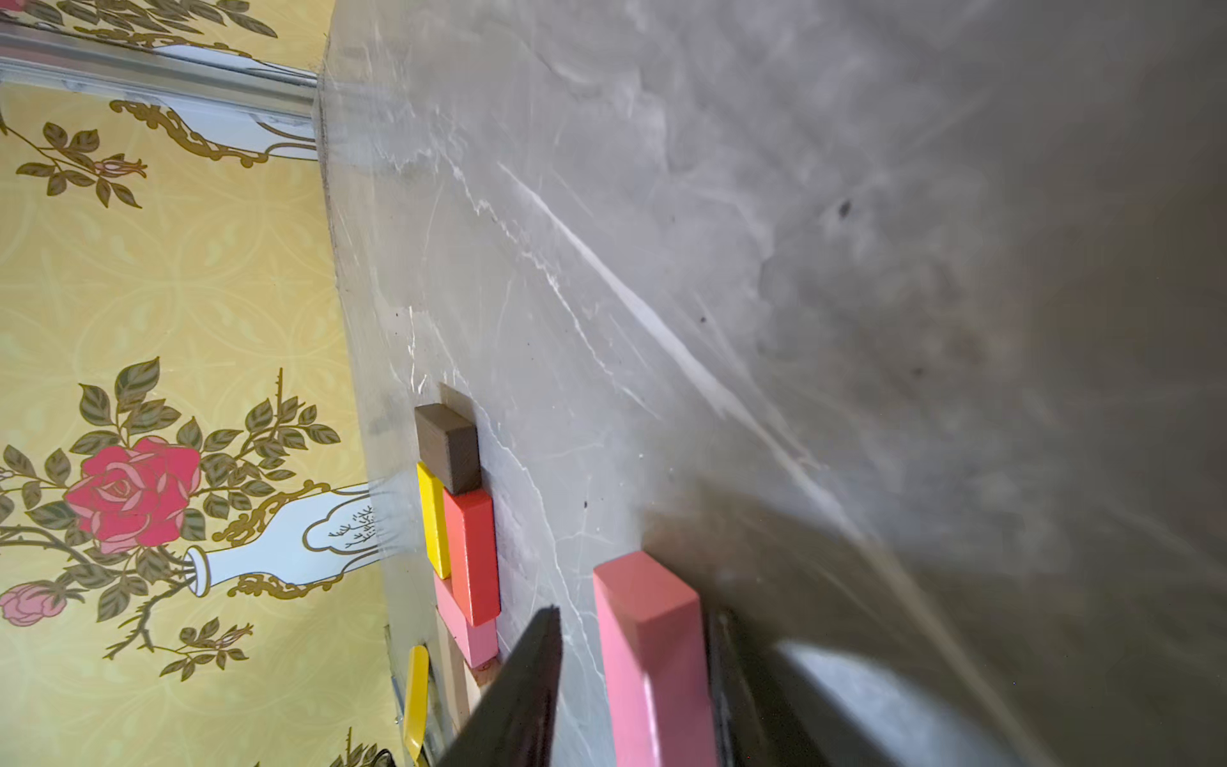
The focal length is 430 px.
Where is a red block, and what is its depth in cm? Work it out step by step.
Pixel: (466, 509)
Endpoints: (467, 493), (477, 625)
Apparent span = sqrt((477 - 467)^2 + (625 - 493)^2) = 132 px
True span ≈ 5.8 cm
Distance = focal length * true span / apparent span = 430 * 5.8 / 132 = 18.9 cm
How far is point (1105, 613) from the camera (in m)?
0.048
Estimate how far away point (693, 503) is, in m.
0.095
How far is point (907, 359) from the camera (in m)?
0.060
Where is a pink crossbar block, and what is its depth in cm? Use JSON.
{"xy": [649, 616], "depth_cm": 8.6}
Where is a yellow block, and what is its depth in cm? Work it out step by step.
Pixel: (428, 483)
Endpoints: (429, 470), (441, 578)
Apparent span = sqrt((441 - 429)^2 + (578 - 470)^2) = 109 px
True span ≈ 5.4 cm
Distance = focal length * true span / apparent span = 430 * 5.4 / 109 = 21.3 cm
